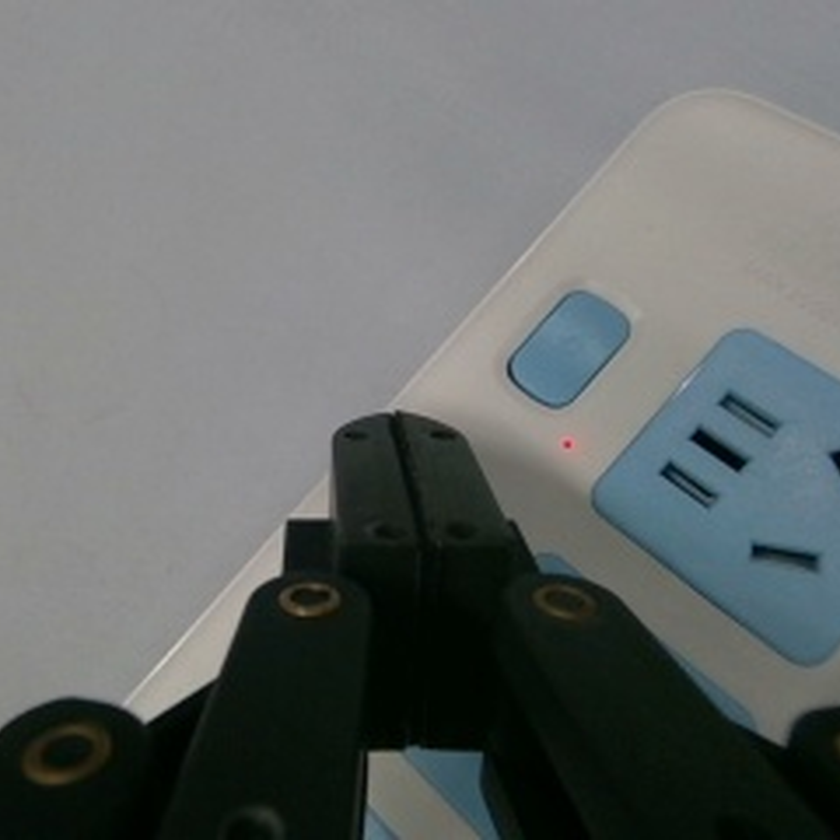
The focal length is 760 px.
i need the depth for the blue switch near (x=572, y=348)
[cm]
Roughly 11.1 cm.
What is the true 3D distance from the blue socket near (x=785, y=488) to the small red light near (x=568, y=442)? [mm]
Best guess: 27 mm.
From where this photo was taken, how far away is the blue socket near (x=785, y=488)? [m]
About 0.097 m from the camera.
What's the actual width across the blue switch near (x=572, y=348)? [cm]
Somewhere near 1.1 cm.
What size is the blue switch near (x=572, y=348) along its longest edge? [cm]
About 1.8 cm, I think.
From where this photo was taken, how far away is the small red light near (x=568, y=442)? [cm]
I'd estimate 10.7 cm.
